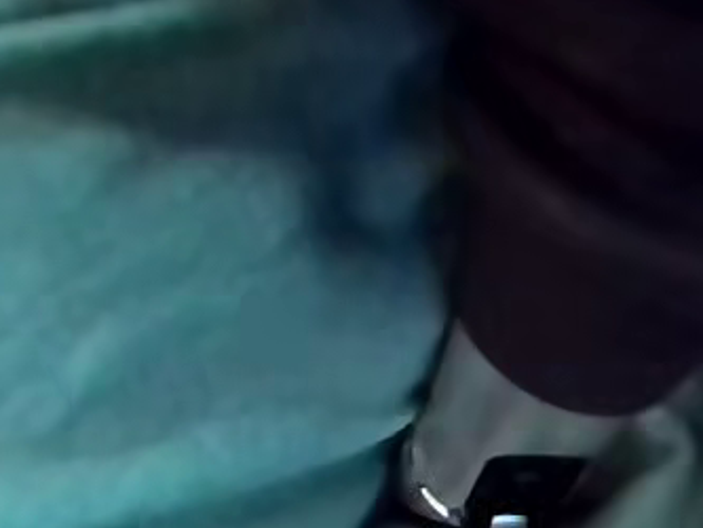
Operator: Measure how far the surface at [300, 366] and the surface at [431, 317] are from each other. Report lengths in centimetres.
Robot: 2 cm
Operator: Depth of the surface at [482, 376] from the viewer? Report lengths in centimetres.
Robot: 8 cm
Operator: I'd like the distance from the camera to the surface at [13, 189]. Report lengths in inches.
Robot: 4 in
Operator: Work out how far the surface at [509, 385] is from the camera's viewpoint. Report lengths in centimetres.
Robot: 8 cm
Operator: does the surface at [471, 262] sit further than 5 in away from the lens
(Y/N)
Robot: N
